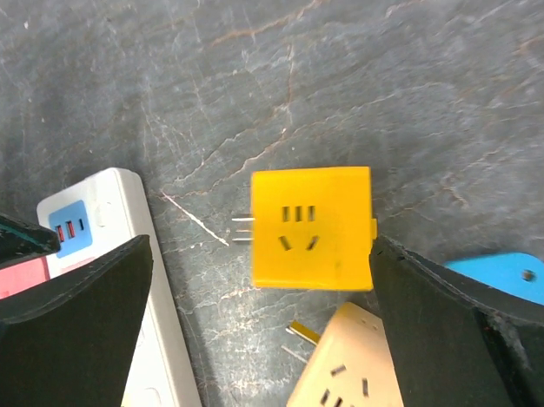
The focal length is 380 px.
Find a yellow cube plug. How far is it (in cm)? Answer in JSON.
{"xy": [314, 225], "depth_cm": 18.2}
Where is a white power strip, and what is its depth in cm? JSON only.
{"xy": [96, 215], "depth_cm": 25.9}
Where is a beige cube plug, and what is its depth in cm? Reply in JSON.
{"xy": [347, 380], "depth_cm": 17.1}
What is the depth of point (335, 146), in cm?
24.2
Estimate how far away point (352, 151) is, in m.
0.239
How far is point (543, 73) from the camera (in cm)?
20.9
